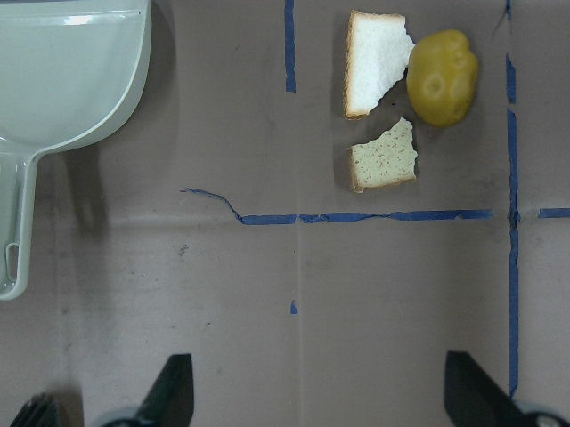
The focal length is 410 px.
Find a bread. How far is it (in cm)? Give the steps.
Pixel: (378, 42)
Edges: (346, 64), (405, 67)
Apparent span = √((405 - 346)² + (67 - 64)²) = 59 px
Actual span ≈ 6.0 cm
Distance = focal length · actual span / apparent span = 410 · 6.0 / 59 = 41.7 cm
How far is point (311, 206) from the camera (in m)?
0.441
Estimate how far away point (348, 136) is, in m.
0.441
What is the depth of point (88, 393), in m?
0.440
